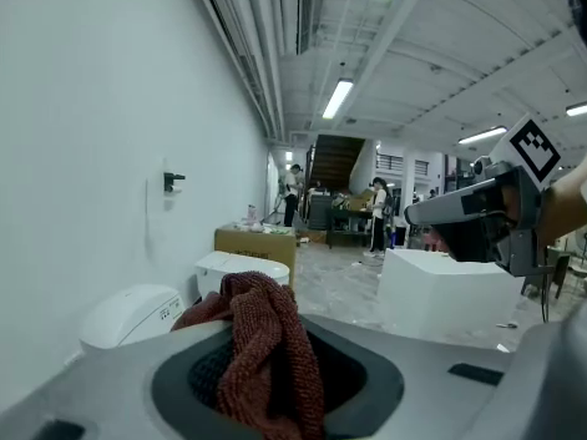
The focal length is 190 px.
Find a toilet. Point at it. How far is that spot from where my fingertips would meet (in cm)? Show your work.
Where the fingertips would meet: pixel (284, 308), depth ≈ 11.0 cm
Toilet: pixel (219, 263), depth ≈ 139.6 cm
Ahead = object depth - fingertip depth = 139.6 - 11.0 = 128.6 cm
Right of the fingertips ≈ -40.5 cm
Down from the fingertips ≈ 26.6 cm
Total distance = sqrt(ahead^2 + right^2 + down^2) = sqrt(128.6^2 + (-40.5)^2 + 26.6^2) = 137.4 cm
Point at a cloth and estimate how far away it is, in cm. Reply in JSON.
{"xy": [276, 360], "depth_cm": 7.6}
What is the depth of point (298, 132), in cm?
407.8
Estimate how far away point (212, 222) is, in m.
1.817
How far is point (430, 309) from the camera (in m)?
1.088
